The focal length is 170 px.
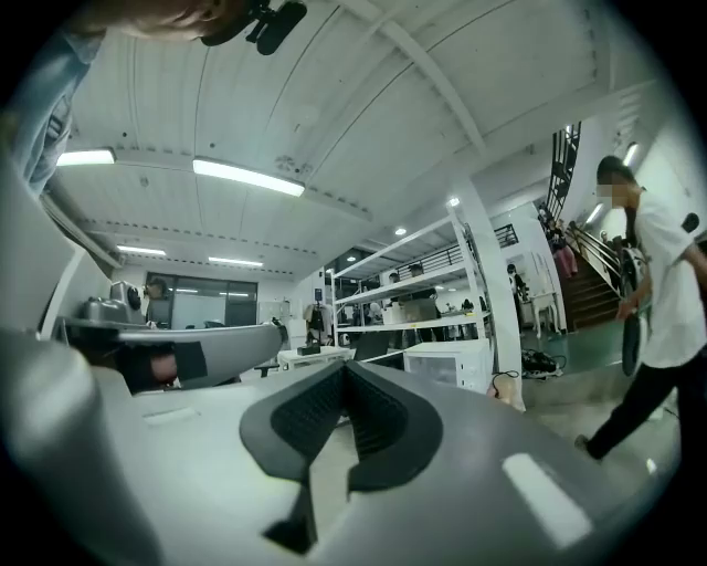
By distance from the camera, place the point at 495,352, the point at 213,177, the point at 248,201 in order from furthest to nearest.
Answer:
1. the point at 248,201
2. the point at 213,177
3. the point at 495,352

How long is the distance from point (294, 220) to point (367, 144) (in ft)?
5.690

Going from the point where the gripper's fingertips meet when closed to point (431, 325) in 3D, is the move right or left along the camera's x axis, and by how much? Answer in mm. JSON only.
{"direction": "right", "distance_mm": 697}

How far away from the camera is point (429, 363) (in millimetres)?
986

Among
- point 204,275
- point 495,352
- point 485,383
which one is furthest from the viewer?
point 204,275

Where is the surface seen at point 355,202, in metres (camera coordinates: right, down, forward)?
(0.071, -1.207, 2.474)

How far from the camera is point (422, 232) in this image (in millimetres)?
1454

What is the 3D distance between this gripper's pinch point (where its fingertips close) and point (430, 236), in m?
1.727

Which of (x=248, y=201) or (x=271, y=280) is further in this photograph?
(x=271, y=280)

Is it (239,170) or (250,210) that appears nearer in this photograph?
(239,170)

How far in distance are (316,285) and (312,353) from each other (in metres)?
4.031

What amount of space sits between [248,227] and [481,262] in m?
3.467

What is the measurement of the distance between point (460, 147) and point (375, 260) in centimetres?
179.0

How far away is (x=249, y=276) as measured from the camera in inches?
183.67

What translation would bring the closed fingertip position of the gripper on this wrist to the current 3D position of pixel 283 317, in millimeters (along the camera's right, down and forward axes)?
(-2023, 1098, 4651)

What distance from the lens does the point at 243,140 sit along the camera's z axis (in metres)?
1.208

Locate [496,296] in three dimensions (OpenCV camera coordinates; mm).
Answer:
(1314, 154, 1214)

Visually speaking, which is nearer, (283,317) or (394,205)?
(394,205)

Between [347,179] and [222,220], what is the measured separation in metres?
2.174

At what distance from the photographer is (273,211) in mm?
2404

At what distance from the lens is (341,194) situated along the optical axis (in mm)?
2253

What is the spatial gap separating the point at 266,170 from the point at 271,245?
203.0 cm

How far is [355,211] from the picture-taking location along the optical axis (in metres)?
2.531

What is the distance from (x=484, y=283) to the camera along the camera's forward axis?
4.457ft

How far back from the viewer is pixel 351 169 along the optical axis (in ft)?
6.054

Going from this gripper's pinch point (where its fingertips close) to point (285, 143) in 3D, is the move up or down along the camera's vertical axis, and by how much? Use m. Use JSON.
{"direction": "up", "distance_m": 1.457}

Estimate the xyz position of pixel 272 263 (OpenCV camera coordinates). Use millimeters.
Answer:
(-2171, -446, 4356)
